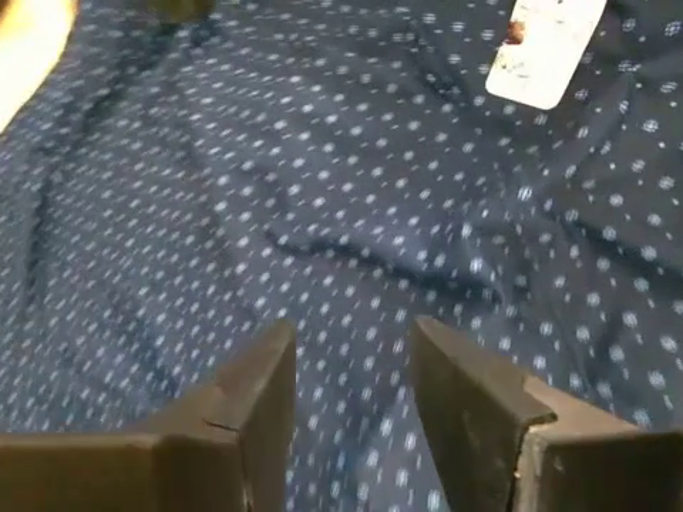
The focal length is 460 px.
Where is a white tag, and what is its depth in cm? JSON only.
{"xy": [552, 23], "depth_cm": 20.7}
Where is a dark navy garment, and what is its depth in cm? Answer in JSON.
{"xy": [258, 165], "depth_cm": 28.9}
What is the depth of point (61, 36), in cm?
44.5
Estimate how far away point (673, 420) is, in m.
0.175
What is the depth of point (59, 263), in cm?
40.0
